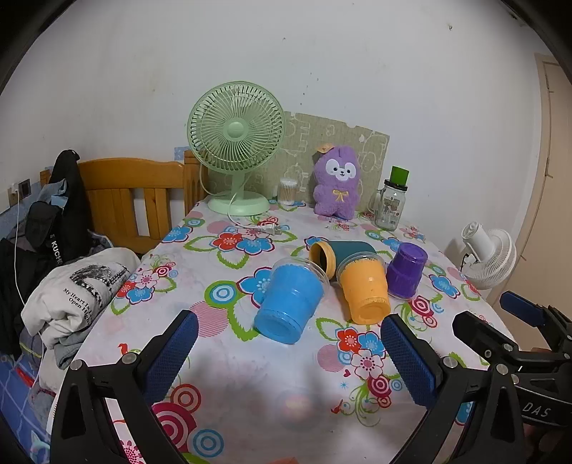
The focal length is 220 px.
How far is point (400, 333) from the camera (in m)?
0.087
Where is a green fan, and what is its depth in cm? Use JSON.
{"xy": [236, 149], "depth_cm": 42.3}
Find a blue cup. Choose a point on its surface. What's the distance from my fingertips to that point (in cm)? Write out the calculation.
Where the fingertips would meet: pixel (287, 306), depth ≈ 13.1 cm
Blue cup: pixel (291, 301), depth ≈ 21.8 cm
Ahead = object depth - fingertip depth = 21.8 - 13.1 = 8.7 cm
Right of the fingertips ≈ 0.4 cm
Down from the fingertips ≈ 1.9 cm
Distance = sqrt(ahead^2 + right^2 + down^2) = sqrt(8.7^2 + 0.4^2 + 1.9^2) = 8.9 cm
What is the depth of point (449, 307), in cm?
31.7
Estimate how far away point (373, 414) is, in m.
0.159
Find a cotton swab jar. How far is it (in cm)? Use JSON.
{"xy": [287, 191], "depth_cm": 64.0}
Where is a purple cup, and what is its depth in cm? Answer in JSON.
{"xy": [406, 269], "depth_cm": 30.6}
